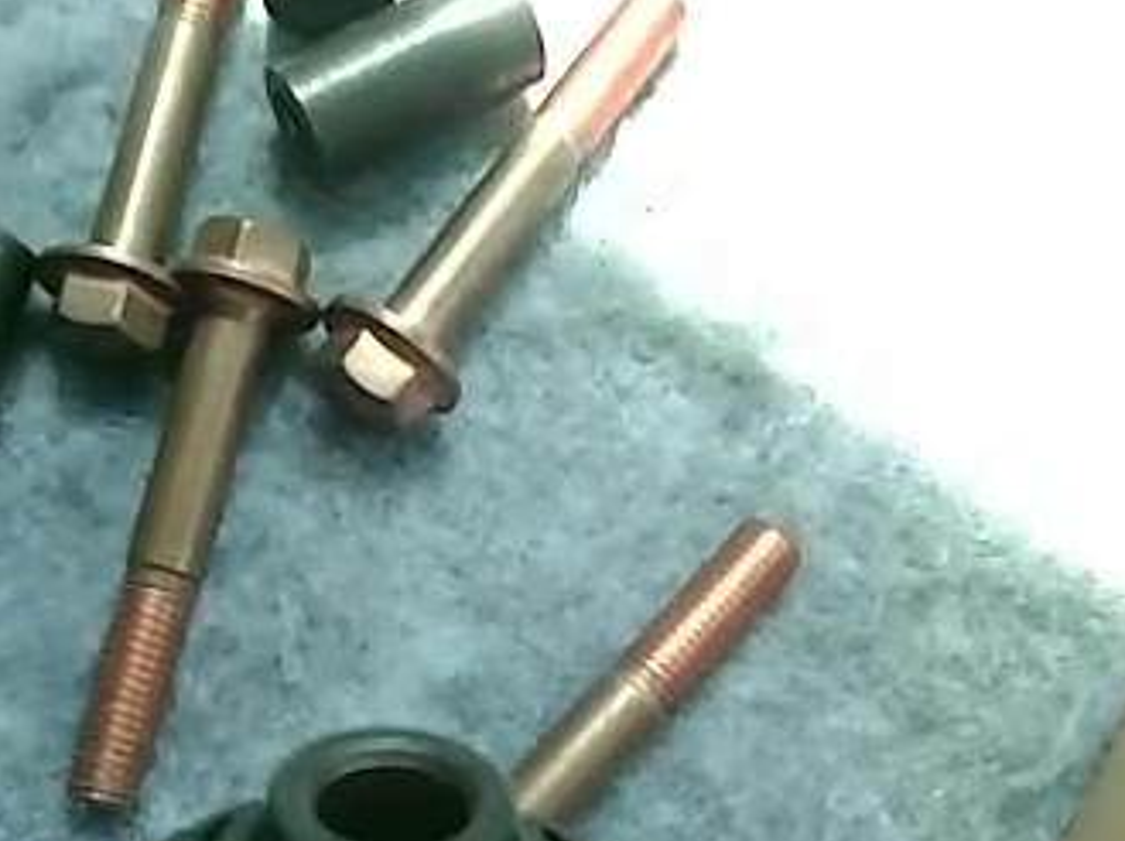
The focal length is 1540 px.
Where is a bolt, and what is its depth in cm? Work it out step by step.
Location: (241, 278)
Opposite edges: (145, 771), (260, 222)
Span in the image = √((260 − 145)² + (771 − 222)²) = 561 px
Real span ≈ 6.9 cm
Distance = focal length × real span / span in the image = 1540 × 6.9 / 561 = 18.9 cm
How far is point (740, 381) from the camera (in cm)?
20.7
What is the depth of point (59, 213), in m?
0.204
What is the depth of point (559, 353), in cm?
20.5
